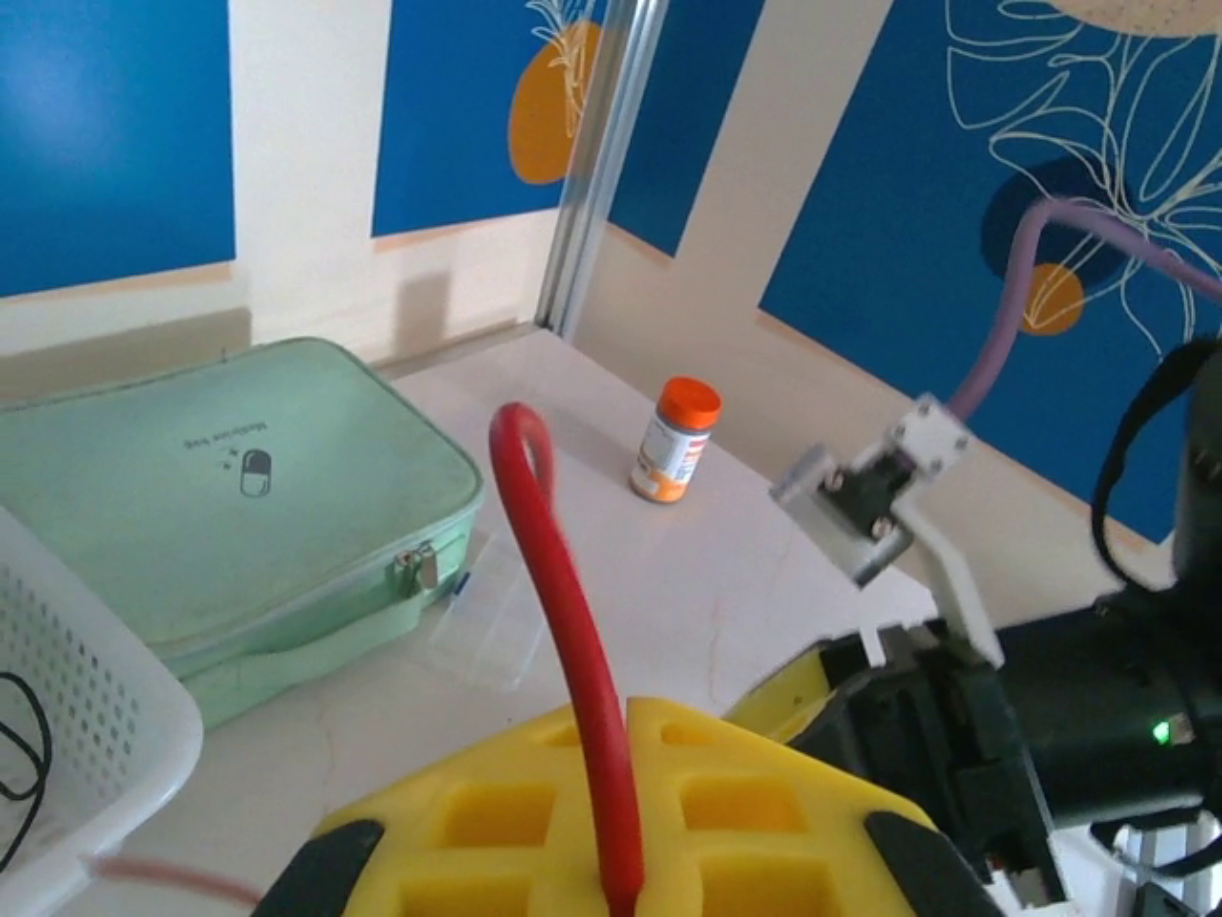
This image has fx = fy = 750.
Taking its longest dimension, the orange-capped white bottle measures about 0.11 m.
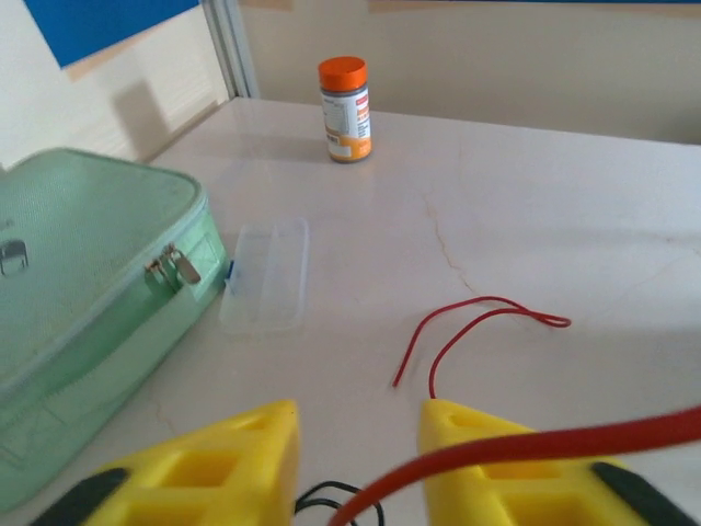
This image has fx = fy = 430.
Taking its longest dimension, the orange-capped bottle measures about 0.11 m.
